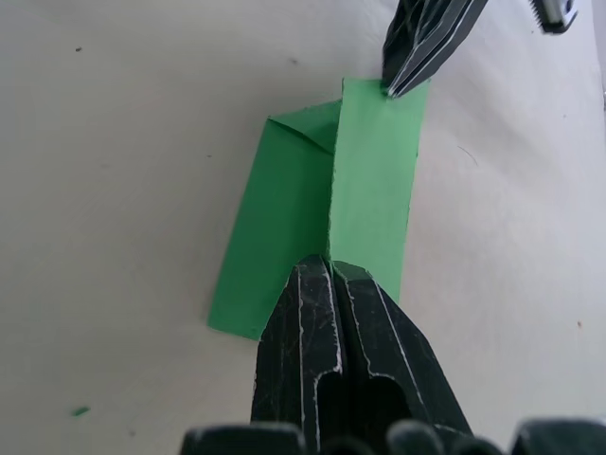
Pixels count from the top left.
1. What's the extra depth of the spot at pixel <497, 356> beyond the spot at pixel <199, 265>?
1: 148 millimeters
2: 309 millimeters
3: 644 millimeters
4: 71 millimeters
4
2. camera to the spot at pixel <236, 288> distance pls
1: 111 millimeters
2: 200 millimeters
1
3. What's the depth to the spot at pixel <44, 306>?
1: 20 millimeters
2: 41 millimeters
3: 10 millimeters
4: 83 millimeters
4
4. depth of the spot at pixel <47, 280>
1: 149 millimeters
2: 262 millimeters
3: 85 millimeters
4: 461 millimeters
3
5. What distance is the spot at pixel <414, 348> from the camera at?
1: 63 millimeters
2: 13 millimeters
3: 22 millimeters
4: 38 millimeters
1
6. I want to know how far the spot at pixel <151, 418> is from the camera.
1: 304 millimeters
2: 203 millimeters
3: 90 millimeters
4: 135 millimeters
3
